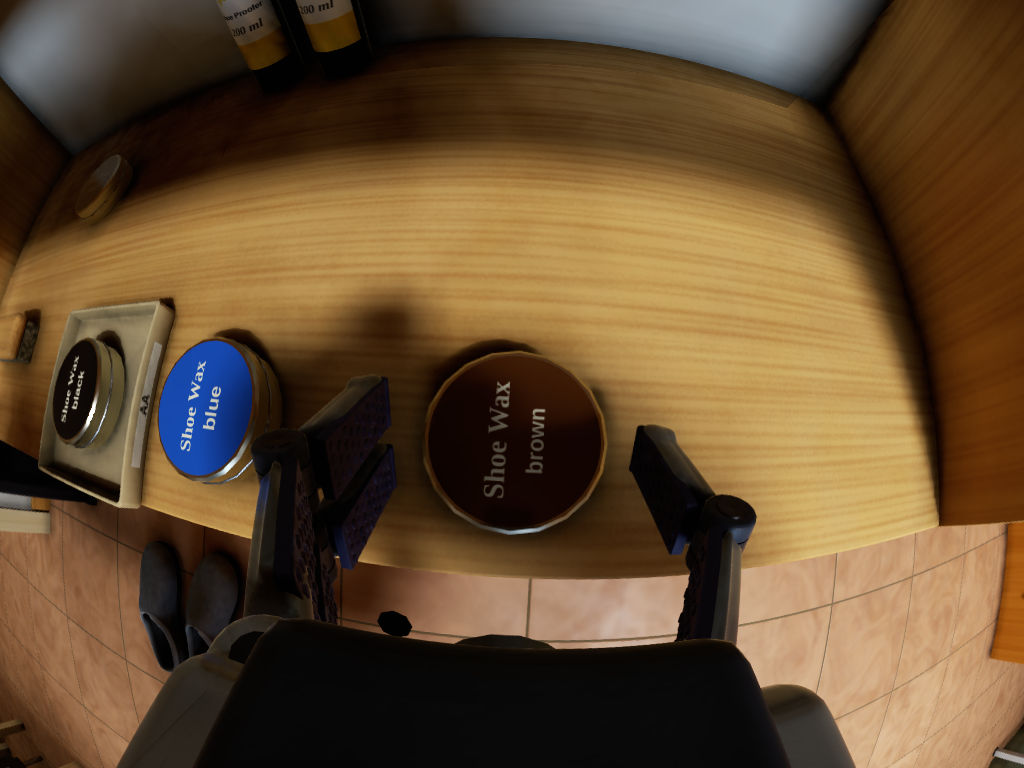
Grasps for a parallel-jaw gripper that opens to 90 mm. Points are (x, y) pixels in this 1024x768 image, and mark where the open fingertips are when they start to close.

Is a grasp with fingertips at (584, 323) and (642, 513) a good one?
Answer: No

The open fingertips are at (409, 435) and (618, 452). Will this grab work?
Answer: Yes

